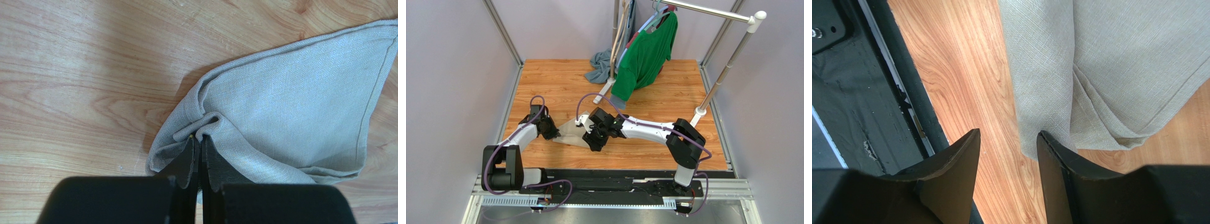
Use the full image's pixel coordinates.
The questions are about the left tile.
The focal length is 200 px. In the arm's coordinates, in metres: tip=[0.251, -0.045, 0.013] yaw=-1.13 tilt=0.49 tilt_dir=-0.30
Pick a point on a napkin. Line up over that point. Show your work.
Napkin: at (299, 102)
Where the gripper would land: (197, 133)
Error right in the picture ≈ 0.095 m
Error up in the picture ≈ 0.012 m
Picture right, in the arm's axes = (cos(yaw), sin(yaw)) = (cos(-1.13), sin(-1.13)) = (0.427, -0.904)
Picture up, in the arm's axes = (-sin(yaw), cos(yaw)) = (0.904, 0.427)
Move = error right · picture right + error up · picture up = 0.095 · (0.427, -0.904) + 0.012 · (0.904, 0.427) = (0.051, -0.081) m
Target = tip + move = (0.251, -0.045) + (0.051, -0.081) = (0.302, -0.126) m
Length of the move = √(0.051² + (-0.081)²) = 0.096 m
Lined up to begin with (within 0.02 m)? 0.096 ≥ 0.02, so no
